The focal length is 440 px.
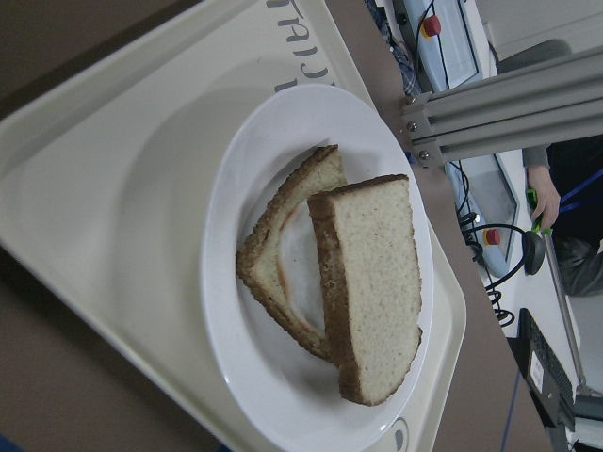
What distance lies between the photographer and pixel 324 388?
0.922 ft

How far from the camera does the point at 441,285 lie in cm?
43.6

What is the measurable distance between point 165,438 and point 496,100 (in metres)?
0.35

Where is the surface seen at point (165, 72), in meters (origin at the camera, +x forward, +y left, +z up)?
(0.225, 0.070, 0.080)

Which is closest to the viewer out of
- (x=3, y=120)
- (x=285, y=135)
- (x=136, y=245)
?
(x=3, y=120)

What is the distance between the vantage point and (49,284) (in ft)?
0.56

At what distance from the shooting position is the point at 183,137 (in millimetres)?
230

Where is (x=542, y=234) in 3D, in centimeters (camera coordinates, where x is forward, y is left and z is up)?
(119.7, -65.9, -1.9)

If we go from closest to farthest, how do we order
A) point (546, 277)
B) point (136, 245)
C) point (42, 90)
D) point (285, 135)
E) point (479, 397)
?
point (42, 90) < point (136, 245) < point (285, 135) < point (479, 397) < point (546, 277)

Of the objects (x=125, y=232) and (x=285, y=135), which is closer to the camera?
(x=125, y=232)

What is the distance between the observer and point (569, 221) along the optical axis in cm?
134.0

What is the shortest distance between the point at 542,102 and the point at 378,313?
223 millimetres

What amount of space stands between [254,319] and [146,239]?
80 mm

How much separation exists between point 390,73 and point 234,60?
19.2 cm

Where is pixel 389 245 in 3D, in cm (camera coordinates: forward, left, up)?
(28.2, -5.7, -1.1)

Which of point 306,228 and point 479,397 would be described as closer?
point 306,228

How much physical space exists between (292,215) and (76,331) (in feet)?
0.42

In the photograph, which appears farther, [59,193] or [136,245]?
[136,245]

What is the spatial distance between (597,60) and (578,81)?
0.02 meters

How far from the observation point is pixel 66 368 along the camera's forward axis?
0.18 metres

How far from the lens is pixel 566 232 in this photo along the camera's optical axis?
1.35m

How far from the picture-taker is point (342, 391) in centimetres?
26.8

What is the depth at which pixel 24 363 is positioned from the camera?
168 mm
